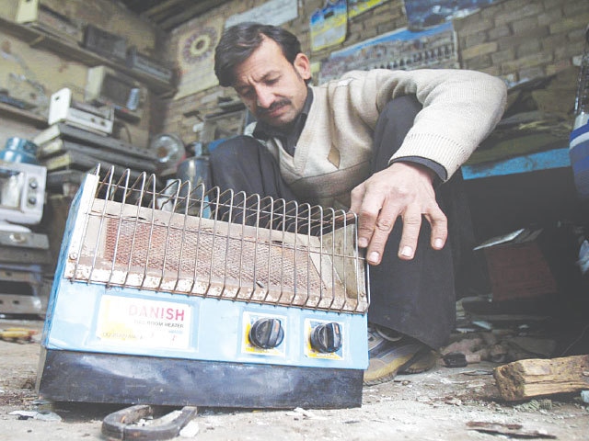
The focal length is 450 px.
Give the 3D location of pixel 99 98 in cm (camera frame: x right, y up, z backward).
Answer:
(-221, 138, -507)

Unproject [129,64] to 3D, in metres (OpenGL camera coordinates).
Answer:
(-2.05, 1.93, -5.54)

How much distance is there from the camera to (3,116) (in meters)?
4.59

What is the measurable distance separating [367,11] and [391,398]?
413cm

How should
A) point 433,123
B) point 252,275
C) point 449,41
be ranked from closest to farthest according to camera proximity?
point 252,275 < point 433,123 < point 449,41

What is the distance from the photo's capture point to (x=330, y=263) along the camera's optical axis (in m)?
1.04

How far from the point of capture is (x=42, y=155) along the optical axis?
4.15 metres

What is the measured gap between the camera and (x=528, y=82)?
2.65 meters

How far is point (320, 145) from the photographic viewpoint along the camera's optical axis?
5.96ft

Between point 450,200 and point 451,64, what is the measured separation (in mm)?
2734

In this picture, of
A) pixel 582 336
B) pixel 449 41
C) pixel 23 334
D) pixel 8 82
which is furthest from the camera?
pixel 8 82

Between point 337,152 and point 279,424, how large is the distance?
1178 mm

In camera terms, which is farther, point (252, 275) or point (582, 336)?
point (582, 336)

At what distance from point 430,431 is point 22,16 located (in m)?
5.60

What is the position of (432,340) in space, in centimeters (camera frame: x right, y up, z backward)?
(36, -32, -120)

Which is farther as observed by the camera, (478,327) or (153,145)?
(153,145)

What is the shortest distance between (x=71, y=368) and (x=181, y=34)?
605 cm

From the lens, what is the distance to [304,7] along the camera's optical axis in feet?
15.8

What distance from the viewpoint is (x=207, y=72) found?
553cm

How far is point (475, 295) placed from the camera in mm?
2649

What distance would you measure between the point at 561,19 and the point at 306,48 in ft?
7.56

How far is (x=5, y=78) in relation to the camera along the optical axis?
15.4 feet
